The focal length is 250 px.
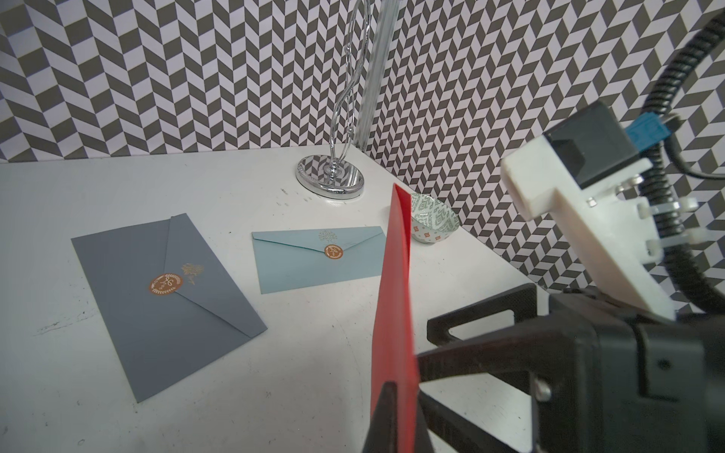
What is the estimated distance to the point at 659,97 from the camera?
0.11 metres

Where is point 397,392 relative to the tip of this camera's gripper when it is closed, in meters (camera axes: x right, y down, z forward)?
(0.004, -0.002, -0.007)

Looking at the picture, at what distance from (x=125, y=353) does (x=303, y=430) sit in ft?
0.58

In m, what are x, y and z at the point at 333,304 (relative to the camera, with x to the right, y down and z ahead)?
(-0.068, 0.077, 0.340)

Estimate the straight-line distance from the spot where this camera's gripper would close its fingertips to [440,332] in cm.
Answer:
9.9

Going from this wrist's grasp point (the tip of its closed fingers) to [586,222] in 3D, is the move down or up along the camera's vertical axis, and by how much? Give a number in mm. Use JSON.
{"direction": "up", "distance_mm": 59}

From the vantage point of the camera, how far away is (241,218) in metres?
0.40

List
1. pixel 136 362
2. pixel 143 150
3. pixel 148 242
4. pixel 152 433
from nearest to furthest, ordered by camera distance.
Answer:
pixel 152 433 < pixel 136 362 < pixel 148 242 < pixel 143 150

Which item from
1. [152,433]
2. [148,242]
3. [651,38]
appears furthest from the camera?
[651,38]

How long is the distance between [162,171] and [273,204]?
179 mm

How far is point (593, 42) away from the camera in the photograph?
425 mm

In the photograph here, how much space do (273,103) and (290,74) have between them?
6.9 cm

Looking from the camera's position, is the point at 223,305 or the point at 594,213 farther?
the point at 223,305

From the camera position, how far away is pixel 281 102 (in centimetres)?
57.1

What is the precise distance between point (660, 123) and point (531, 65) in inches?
19.52

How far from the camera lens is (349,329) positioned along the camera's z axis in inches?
12.64

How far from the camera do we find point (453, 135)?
61.9 centimetres

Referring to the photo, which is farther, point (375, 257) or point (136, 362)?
point (375, 257)

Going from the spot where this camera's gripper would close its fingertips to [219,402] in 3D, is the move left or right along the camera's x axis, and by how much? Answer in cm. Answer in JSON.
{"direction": "left", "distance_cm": 15.0}

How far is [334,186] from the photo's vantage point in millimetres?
516

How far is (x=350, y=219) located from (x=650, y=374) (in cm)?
43.8

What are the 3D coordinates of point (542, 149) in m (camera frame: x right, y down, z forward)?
(0.071, -0.040, 0.115)

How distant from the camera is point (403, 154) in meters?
0.73

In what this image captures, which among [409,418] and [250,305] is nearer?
[409,418]

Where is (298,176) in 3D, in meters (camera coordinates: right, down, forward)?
(-0.174, -0.129, 0.517)

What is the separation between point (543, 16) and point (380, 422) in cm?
64.4

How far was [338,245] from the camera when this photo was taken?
41.8 cm
